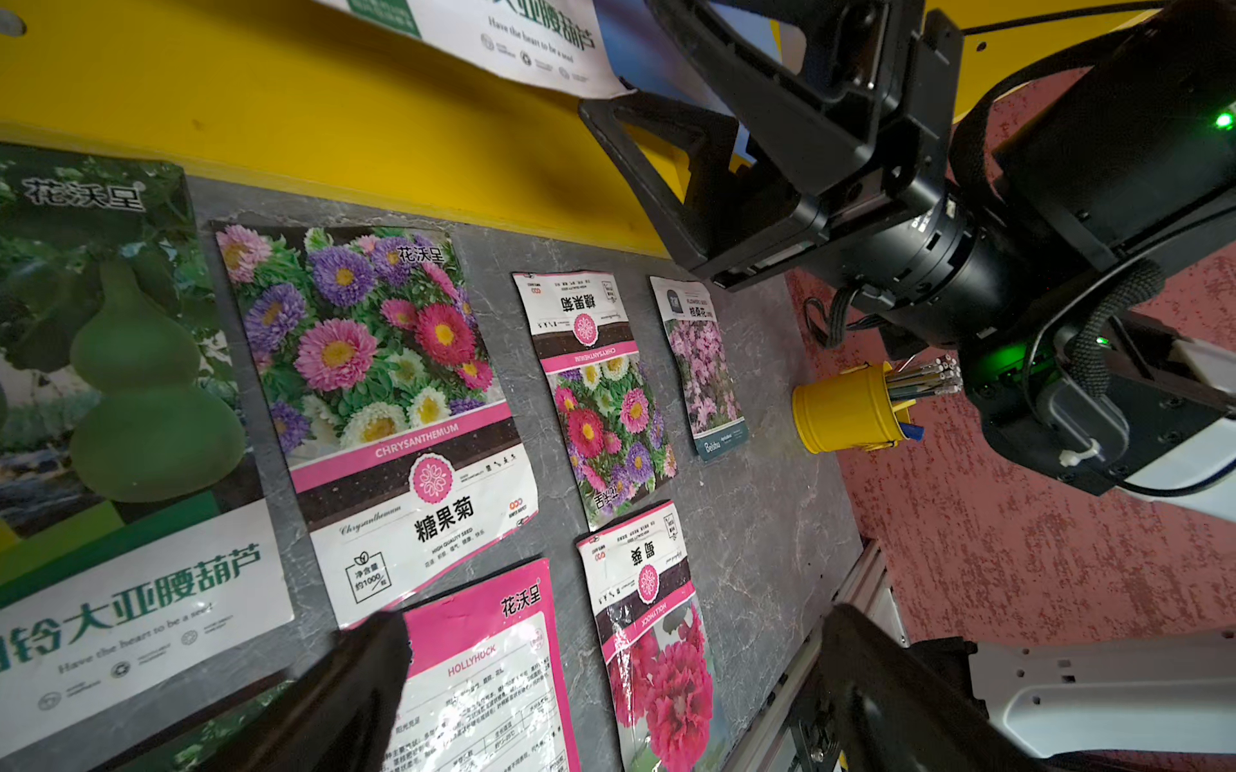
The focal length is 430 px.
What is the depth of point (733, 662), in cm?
36.8
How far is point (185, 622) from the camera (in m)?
0.150
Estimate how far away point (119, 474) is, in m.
0.147
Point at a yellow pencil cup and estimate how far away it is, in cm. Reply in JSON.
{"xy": [843, 408], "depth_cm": 55.0}
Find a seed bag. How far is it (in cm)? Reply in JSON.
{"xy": [684, 301], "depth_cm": 44.2}
